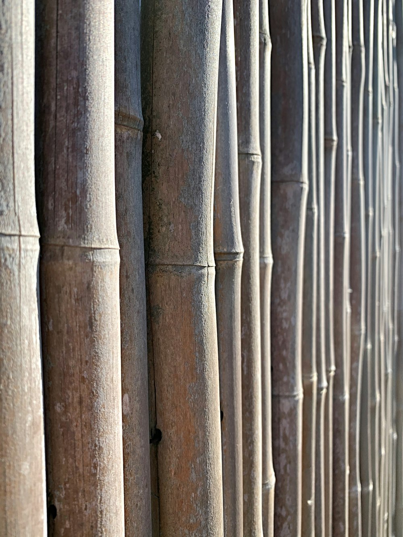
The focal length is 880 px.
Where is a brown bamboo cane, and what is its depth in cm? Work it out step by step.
Position in the image: (331, 240)
Endpoints: (327, 533), (331, 0)
Span in pixels = √((331 − 327)² + (533 − 0)²) = 533 px
Physical span ≈ 95.0 cm
Distance = focal length × physical span / span in pixels = 880 × 95.0 / 533 = 156.8 cm
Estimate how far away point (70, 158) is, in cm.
97.1
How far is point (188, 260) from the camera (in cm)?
109.8
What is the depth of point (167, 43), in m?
1.094
